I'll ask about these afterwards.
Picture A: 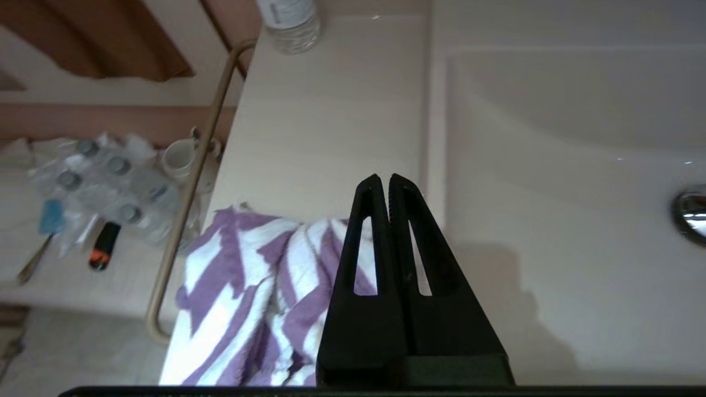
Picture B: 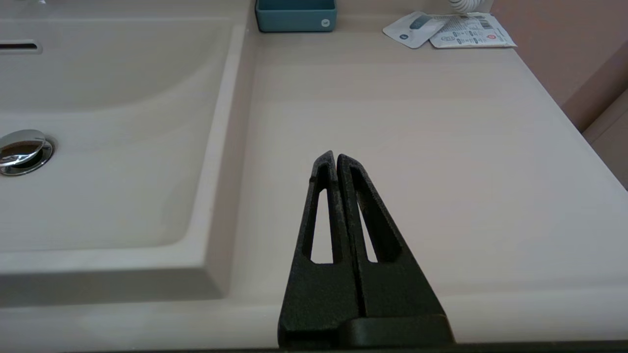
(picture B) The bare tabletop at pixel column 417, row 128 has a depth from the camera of 35.7 cm.
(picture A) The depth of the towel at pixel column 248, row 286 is 28.9 cm.
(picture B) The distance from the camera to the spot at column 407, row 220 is 28.6 cm.
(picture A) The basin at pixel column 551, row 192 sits 38.9 cm from the camera.
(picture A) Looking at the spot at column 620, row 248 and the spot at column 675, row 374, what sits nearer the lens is the spot at column 675, row 374.
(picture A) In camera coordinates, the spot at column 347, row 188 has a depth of 36.5 cm.
